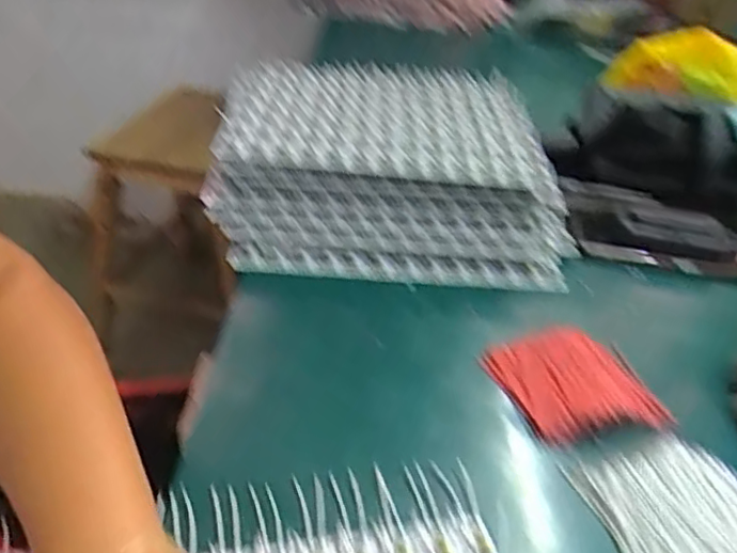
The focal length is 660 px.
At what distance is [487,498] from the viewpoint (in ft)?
1.293

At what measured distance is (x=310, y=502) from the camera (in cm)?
37.8

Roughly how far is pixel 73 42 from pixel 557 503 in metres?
1.609

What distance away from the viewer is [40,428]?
1.073 feet

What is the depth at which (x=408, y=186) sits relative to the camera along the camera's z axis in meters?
0.583

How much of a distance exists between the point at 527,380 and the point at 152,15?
1.315 meters

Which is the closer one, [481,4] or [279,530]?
[279,530]

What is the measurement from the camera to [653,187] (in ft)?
2.285

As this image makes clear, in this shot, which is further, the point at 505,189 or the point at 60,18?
the point at 60,18

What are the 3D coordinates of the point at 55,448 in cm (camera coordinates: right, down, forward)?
(-15.3, 8.4, 32.3)

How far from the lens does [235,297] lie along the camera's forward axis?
0.545 m

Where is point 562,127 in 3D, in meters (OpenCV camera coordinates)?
(0.234, -0.180, 0.798)

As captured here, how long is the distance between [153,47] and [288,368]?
3.952 ft

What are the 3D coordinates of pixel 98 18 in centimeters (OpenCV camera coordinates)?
(-62.8, -60.0, 153.6)

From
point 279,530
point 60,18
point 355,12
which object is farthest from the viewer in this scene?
point 60,18

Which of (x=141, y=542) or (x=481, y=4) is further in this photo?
(x=481, y=4)

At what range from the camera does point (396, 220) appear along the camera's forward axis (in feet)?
1.917

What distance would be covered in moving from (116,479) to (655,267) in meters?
0.500

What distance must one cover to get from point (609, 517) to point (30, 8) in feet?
5.694

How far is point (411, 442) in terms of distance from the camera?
451 mm

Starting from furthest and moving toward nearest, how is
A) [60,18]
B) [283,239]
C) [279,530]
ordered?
[60,18] → [283,239] → [279,530]

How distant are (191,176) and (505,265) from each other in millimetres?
719

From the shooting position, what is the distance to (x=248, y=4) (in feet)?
4.096
